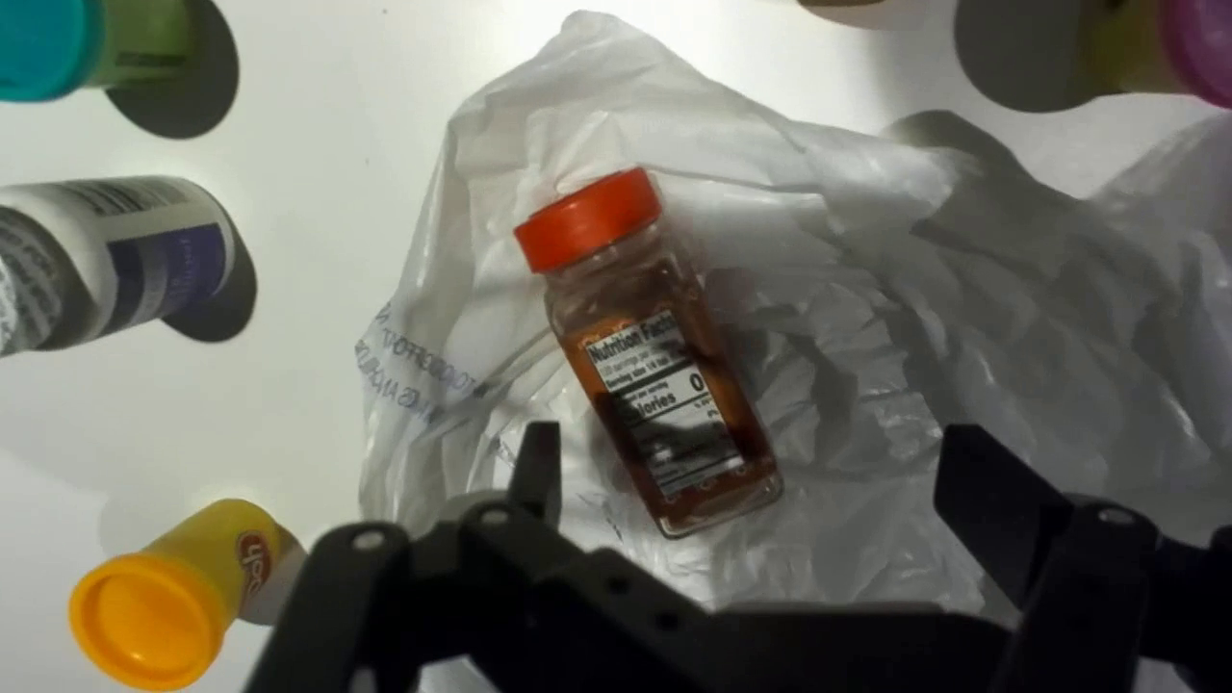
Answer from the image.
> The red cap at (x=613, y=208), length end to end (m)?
0.040
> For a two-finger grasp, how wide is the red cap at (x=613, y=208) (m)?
0.016
